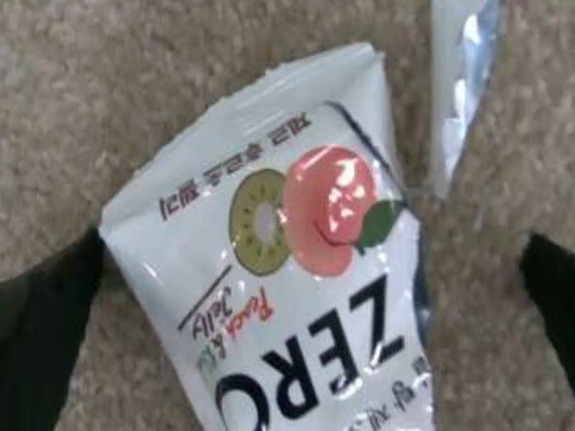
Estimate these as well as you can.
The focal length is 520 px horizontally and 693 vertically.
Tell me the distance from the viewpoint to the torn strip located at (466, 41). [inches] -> 4.3 in.
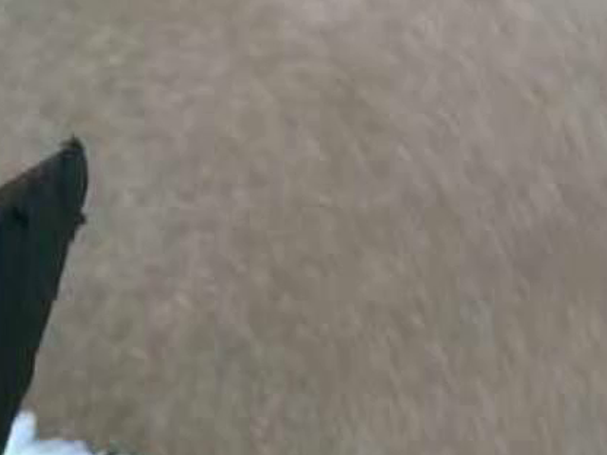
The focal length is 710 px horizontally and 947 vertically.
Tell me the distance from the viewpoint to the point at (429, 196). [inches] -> 14.9 in.
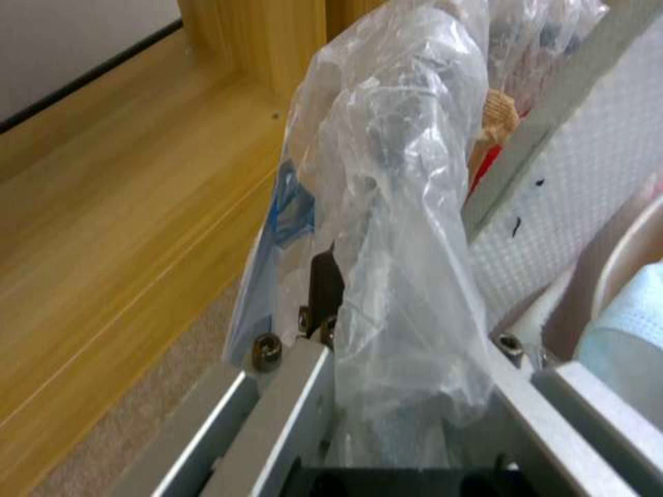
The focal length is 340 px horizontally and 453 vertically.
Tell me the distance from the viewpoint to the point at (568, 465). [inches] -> 2.4 in.
